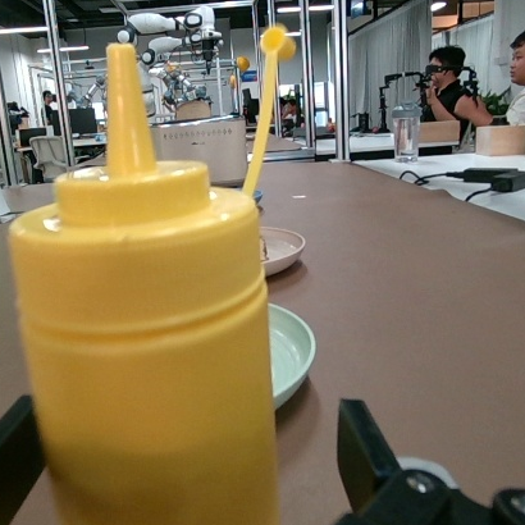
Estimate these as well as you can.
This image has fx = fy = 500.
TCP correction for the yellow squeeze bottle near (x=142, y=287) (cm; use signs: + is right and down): [-1, -6]
